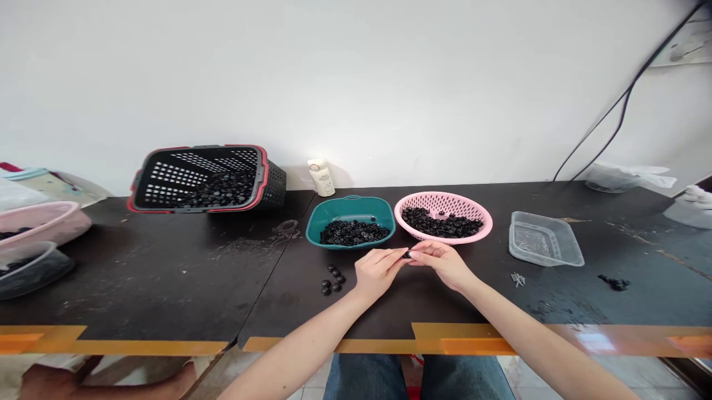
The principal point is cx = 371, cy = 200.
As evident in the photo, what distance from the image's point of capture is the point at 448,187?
720 millimetres

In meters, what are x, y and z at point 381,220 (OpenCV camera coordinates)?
(0.031, 0.083, 0.544)

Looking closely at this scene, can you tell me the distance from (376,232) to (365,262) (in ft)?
0.512

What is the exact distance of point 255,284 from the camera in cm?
39.3

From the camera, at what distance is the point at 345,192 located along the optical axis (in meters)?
0.739

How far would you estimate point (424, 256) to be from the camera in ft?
0.990

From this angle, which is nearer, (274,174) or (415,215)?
(415,215)

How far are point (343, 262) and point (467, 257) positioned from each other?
303 millimetres

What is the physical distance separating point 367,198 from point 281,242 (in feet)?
0.972

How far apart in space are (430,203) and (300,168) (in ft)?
1.738

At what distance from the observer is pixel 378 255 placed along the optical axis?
1.028 ft

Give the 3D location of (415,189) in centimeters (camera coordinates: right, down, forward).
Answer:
(18.6, -6.2, 74.1)

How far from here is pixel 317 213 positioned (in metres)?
0.483

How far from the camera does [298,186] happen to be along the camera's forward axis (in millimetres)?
716

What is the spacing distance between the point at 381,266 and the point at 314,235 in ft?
0.702

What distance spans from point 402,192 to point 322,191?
0.333 meters

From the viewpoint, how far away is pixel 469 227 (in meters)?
0.448

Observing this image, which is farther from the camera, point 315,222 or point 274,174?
point 274,174

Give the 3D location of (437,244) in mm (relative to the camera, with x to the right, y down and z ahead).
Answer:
(123, 108, 328)

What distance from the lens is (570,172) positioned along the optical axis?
0.687 metres
